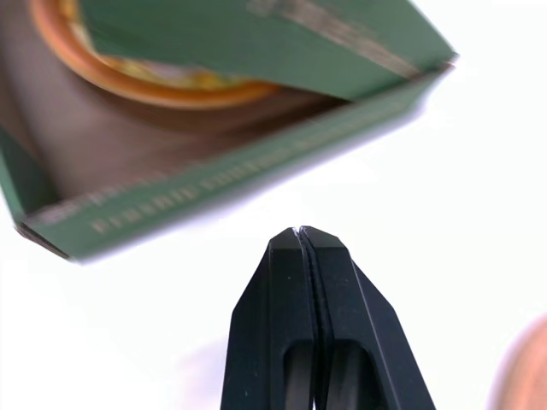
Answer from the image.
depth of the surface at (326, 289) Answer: It's about 6.6 cm away.
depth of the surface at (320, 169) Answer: It's about 19.0 cm away.
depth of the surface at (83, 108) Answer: It's about 18.0 cm away.
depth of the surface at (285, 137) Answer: It's about 15.3 cm away.
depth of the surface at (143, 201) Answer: It's about 13.4 cm away.
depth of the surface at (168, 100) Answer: It's about 17.6 cm away.
